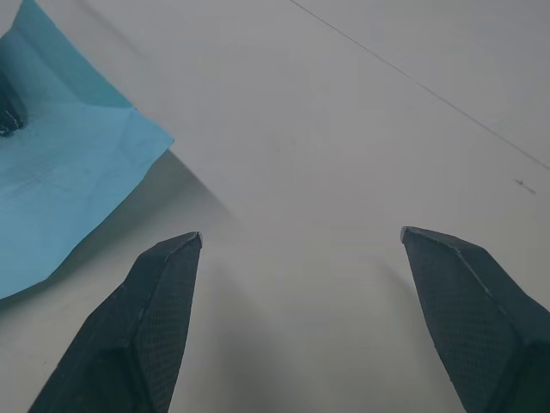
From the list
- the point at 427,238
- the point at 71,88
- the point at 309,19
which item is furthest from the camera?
the point at 309,19

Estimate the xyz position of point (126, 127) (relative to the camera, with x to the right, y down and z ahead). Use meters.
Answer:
(-0.071, -0.037, 0.161)

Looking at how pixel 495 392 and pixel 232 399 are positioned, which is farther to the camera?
pixel 232 399

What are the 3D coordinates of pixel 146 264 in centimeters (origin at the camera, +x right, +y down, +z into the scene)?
(-2.8, 1.3, 7.3)

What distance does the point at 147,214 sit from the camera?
5.53 inches

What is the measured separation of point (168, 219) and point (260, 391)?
0.07 m

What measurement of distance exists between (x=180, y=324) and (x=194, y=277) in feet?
0.05

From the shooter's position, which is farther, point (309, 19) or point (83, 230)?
point (309, 19)

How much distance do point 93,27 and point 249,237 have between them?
184mm

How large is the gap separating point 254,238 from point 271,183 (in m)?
0.03

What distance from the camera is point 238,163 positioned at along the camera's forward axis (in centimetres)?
16.1

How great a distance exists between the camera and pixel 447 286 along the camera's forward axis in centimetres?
7.7

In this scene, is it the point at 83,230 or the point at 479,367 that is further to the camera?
the point at 83,230

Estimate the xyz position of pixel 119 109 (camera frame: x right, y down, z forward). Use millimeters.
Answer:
(-79, -48, 170)

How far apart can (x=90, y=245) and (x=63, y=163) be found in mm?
49

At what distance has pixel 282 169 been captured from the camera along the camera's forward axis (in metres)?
0.16

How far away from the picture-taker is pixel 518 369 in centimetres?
5.7

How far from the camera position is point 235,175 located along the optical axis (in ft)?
0.51

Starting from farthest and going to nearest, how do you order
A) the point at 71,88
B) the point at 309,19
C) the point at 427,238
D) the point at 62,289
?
the point at 309,19, the point at 71,88, the point at 62,289, the point at 427,238

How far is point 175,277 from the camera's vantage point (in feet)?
0.26

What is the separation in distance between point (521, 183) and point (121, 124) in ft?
0.66

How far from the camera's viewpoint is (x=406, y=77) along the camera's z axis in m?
0.22

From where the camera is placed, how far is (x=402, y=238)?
0.10 m
